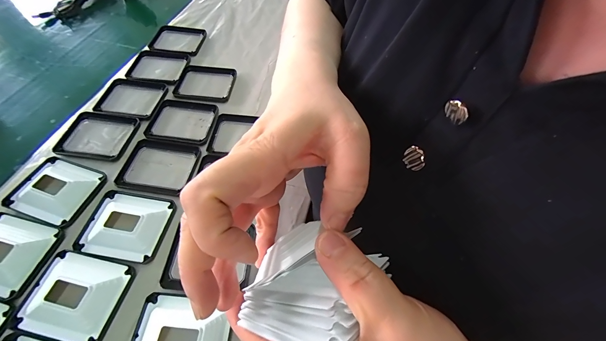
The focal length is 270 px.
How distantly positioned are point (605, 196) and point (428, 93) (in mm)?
88

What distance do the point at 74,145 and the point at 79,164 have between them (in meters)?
0.04

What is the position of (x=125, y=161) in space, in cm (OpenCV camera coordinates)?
(-21.2, -1.1, 32.2)

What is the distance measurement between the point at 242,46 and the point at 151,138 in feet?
0.76

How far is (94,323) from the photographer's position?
226mm

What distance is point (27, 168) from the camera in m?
0.31

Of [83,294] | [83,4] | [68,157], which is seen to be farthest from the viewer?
[83,4]

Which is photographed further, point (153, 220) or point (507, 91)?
point (153, 220)

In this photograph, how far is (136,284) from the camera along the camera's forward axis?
0.25 meters

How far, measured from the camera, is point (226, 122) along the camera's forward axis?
0.36 metres

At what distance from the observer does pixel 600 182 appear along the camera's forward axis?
112 millimetres

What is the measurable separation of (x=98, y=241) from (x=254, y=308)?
0.21 m

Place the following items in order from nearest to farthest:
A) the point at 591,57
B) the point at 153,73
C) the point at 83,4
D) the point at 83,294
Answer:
the point at 591,57 < the point at 83,294 < the point at 153,73 < the point at 83,4

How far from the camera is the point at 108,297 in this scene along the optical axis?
0.24m

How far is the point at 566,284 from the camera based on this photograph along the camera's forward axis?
12.3 cm

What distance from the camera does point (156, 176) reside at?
0.31 meters

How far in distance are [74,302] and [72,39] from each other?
46.4 cm

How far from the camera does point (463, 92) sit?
145mm

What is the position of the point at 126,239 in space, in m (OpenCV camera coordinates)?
(-0.173, 0.067, 0.262)

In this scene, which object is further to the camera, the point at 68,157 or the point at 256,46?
the point at 256,46

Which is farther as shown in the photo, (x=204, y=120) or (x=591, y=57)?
(x=204, y=120)

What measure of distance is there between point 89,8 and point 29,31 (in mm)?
107

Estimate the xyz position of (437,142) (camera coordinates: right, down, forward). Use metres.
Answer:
(0.077, -0.016, 0.155)
